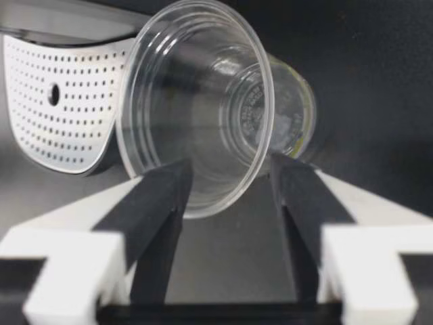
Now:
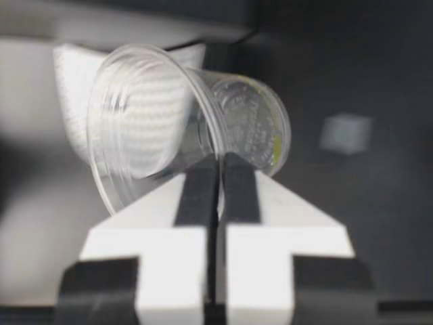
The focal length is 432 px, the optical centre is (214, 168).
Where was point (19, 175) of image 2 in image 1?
out of view
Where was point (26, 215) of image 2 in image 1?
out of view
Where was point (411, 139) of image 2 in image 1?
[318, 141]
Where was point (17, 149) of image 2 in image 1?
out of view
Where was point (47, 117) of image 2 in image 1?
out of view
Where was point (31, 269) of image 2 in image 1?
out of view
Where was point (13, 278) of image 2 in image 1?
out of view
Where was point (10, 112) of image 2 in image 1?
out of view
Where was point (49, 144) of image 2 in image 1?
out of view
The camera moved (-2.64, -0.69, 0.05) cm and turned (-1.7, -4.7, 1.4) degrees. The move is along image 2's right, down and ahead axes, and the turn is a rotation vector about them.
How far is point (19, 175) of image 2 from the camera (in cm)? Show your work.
In image 1: out of view, so can't triangulate
Estimated depth ≈ 57.4 cm
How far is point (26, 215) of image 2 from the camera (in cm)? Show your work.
In image 1: out of view, so can't triangulate
Estimated depth ≈ 56.8 cm
